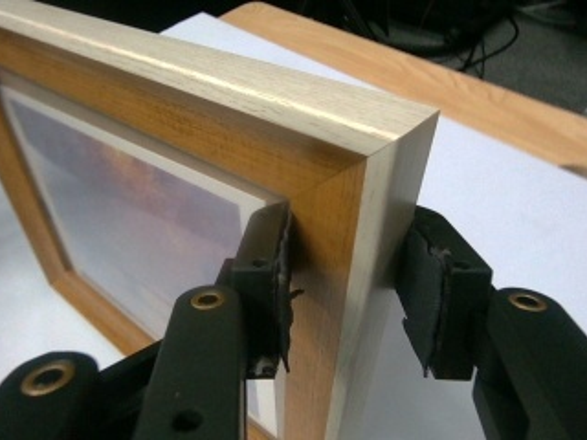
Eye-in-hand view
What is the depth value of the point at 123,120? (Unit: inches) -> 5.6 in from the camera.
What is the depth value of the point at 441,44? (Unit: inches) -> 62.1 in from the camera.
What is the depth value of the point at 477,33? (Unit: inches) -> 61.0 in from the camera.
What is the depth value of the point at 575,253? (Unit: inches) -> 10.1 in from the camera.
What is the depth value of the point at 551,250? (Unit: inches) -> 10.3 in from the camera.
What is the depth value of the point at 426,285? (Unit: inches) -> 3.2 in from the camera.
